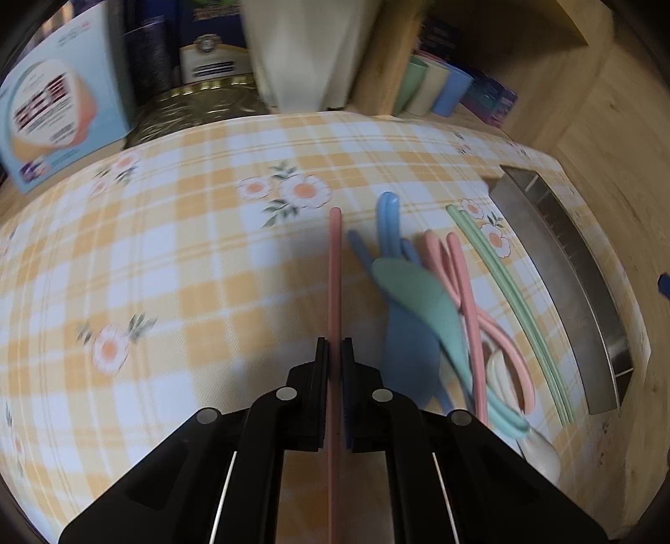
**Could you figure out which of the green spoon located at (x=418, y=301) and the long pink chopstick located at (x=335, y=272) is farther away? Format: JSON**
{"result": "long pink chopstick"}

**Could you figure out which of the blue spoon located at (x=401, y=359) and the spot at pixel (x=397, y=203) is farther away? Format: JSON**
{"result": "spot at pixel (x=397, y=203)"}

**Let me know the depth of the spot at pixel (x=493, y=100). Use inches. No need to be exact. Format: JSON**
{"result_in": 16}

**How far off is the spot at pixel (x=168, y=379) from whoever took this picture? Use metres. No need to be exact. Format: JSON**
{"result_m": 0.11}

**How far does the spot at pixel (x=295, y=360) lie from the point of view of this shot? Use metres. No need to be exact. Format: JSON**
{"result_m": 0.13}

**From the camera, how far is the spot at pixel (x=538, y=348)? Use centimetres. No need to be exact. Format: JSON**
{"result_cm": 15}

